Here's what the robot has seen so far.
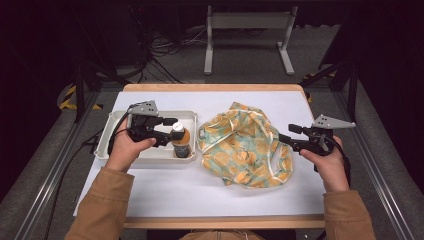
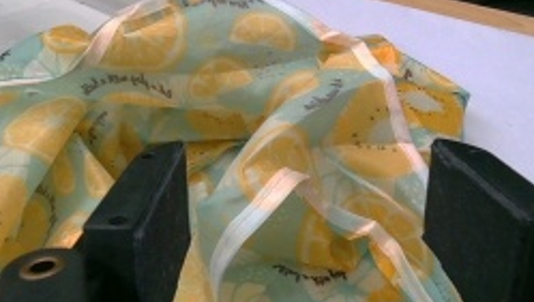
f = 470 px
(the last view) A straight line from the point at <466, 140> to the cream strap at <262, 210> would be 18.3 centimetres long.
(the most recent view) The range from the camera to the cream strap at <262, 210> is 14.9 centimetres.
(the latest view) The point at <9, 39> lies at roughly 45.4 centimetres from the camera.
